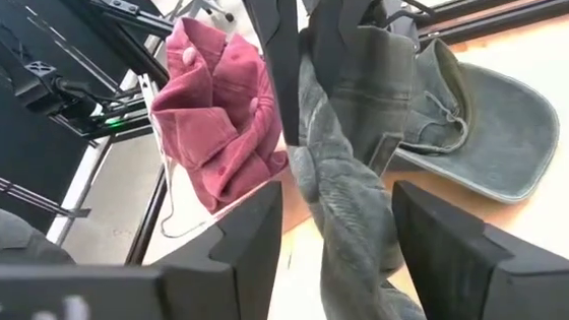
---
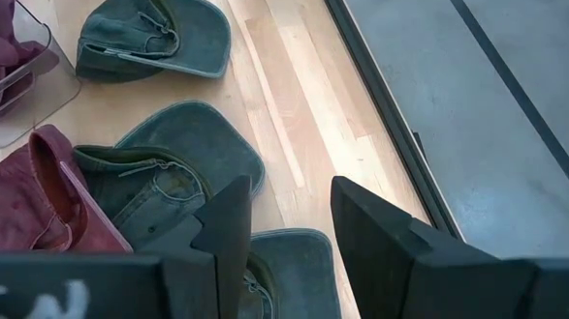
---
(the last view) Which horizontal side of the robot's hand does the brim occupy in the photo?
Left.
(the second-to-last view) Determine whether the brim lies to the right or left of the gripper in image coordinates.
Right.
